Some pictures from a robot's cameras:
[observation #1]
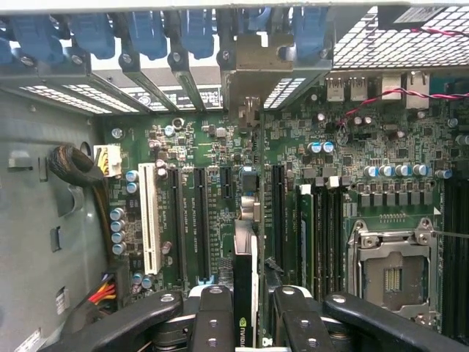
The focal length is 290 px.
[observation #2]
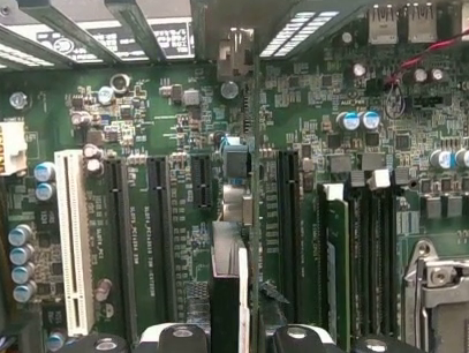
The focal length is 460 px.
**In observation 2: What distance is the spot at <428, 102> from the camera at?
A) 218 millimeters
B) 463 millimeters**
A

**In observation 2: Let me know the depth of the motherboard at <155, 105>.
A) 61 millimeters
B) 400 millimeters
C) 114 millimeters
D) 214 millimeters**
D

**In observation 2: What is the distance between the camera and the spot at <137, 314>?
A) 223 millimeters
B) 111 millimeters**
A

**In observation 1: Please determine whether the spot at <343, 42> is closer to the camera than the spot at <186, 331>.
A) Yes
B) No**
B

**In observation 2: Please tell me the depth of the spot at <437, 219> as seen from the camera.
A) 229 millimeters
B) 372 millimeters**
A

